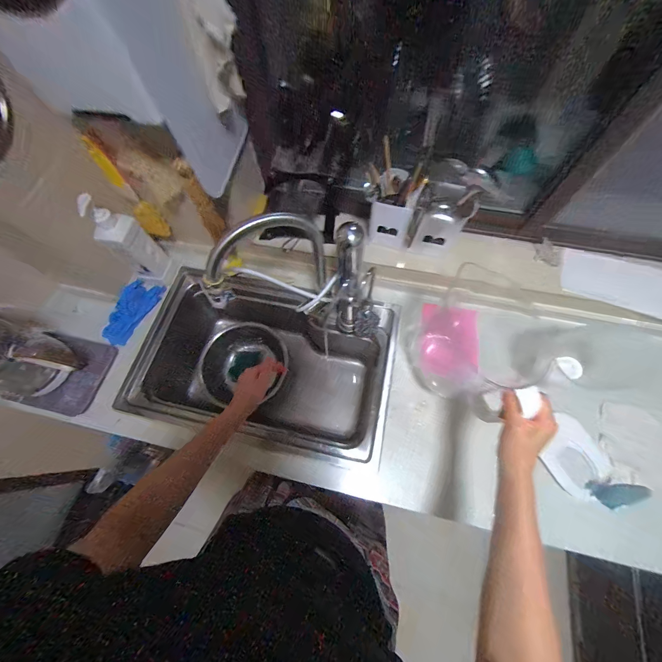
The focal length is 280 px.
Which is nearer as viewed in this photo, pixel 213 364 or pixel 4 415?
pixel 4 415

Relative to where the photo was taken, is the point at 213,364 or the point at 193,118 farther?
the point at 213,364

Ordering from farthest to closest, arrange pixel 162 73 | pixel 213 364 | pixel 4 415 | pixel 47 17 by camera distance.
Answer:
pixel 213 364
pixel 4 415
pixel 47 17
pixel 162 73

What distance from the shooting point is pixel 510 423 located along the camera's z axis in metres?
0.402

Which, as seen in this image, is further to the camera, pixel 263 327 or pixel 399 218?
pixel 263 327

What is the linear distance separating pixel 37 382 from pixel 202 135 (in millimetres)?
655

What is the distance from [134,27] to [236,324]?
0.674 metres

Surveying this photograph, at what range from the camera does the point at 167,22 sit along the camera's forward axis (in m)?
0.370

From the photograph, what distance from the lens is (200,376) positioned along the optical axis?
0.866 meters

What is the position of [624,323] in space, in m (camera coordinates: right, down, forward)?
(0.759, -0.019, 0.722)

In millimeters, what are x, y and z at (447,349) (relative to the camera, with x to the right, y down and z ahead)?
(291, 46, 694)

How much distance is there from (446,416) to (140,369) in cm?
78.6

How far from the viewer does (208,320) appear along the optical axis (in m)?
0.895

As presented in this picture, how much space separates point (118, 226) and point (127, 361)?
0.343 meters

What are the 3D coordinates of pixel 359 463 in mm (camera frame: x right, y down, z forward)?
(66, 310, 651)

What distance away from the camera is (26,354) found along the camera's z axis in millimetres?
588

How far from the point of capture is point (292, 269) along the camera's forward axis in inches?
33.98

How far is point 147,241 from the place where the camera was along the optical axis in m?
0.744

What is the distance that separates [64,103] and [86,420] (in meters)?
0.711

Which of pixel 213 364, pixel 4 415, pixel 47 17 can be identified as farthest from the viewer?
pixel 213 364

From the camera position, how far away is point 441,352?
2.293 feet

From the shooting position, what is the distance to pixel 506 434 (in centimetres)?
40.6

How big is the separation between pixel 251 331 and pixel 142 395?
0.352m
